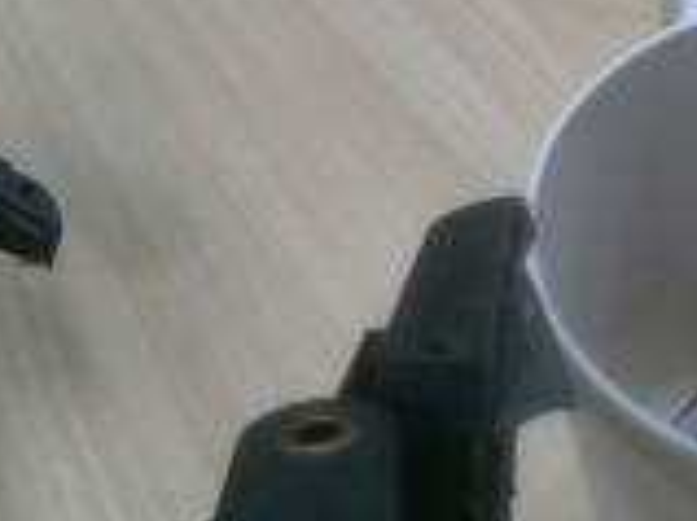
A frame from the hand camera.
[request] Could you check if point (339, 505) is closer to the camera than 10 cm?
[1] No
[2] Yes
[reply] 2
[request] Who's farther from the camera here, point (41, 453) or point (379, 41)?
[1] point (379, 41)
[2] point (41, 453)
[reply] 1
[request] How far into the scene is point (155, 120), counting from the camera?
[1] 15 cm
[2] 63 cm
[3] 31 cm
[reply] 3
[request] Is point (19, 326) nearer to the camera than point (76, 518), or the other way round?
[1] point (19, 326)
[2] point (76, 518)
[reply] 2
